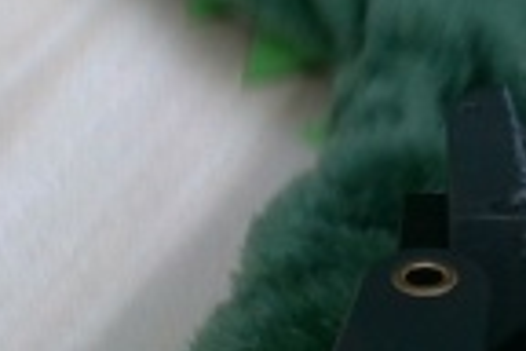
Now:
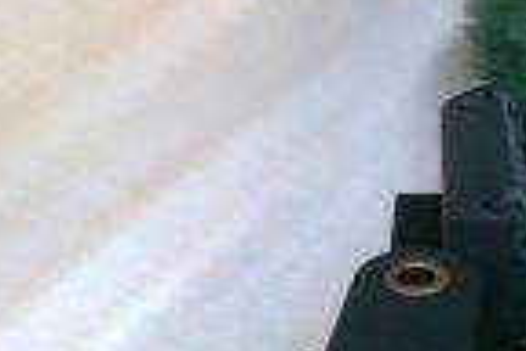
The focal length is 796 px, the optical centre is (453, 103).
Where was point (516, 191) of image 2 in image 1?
on the gripper
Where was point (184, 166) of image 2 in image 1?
out of view
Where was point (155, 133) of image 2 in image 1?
out of view
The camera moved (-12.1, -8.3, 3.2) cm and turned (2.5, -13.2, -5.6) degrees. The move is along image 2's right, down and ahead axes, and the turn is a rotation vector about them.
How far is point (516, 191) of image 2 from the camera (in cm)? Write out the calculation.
In image 1: it moves with the camera, so can't triangulate
Depth by eye ~ 8.3 cm
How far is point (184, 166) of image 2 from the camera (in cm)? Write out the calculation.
In image 1: out of view, so can't triangulate
Depth by eye ~ 16.4 cm
